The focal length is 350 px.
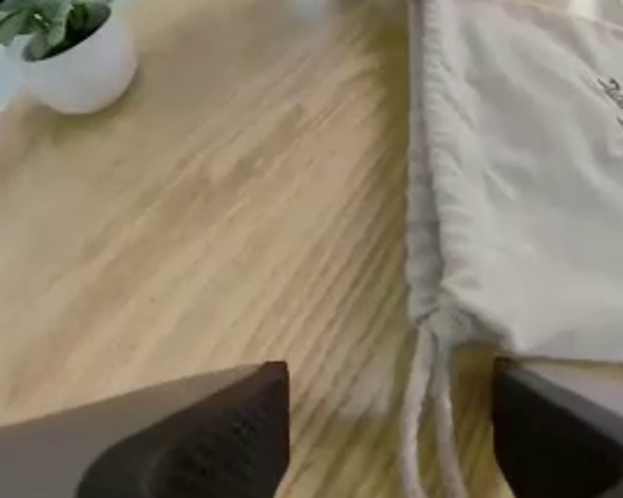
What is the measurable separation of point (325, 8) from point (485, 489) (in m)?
0.273

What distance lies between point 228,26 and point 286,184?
138 millimetres

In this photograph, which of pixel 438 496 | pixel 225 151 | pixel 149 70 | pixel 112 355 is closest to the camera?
pixel 438 496

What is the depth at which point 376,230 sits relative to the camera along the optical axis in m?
0.133

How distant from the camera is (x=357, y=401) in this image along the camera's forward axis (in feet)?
0.358

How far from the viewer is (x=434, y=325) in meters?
0.094

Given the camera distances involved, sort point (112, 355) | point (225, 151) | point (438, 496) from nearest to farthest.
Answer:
point (438, 496) < point (112, 355) < point (225, 151)

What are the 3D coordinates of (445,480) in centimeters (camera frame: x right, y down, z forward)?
(3.6, 7.1, 9.3)

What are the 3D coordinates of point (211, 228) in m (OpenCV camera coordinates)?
(-0.039, -0.008, 0.140)

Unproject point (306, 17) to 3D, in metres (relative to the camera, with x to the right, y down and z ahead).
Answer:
(-0.009, -0.152, 0.203)

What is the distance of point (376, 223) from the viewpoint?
5.30 inches

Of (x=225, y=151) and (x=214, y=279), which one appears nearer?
(x=214, y=279)

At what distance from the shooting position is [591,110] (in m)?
0.143

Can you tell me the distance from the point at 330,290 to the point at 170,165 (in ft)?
0.305

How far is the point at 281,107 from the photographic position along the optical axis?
0.166 meters

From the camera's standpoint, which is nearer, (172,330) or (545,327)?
(545,327)

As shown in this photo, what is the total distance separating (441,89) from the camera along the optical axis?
0.143m

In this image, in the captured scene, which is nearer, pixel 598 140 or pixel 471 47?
pixel 598 140

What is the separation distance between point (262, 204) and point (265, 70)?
0.088 meters

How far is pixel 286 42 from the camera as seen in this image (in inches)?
7.53

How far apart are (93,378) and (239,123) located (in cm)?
12.2

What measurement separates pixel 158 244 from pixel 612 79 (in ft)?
0.900

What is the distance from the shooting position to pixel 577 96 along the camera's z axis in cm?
14.8
